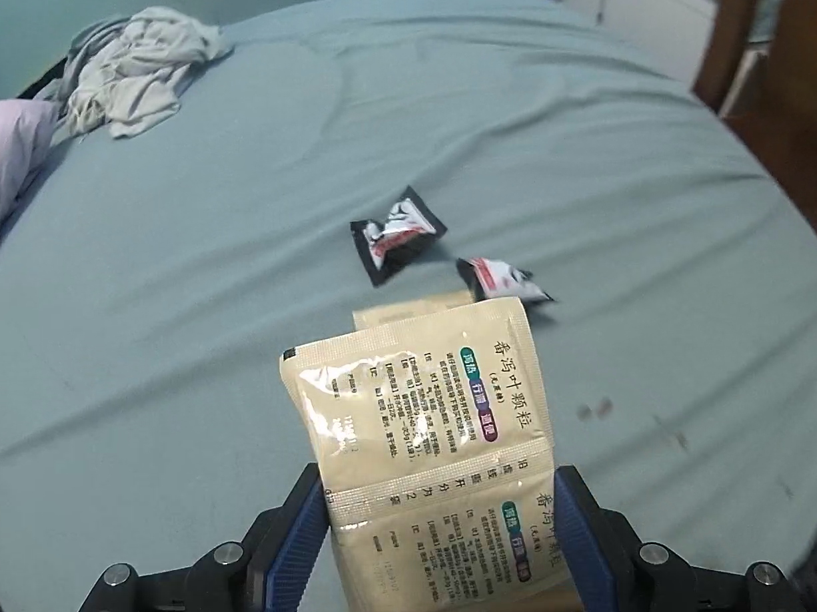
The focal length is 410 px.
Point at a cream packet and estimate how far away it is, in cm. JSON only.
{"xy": [423, 415], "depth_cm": 11.0}
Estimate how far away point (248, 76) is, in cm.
41.5
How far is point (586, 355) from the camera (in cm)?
26.0
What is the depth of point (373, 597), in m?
0.103
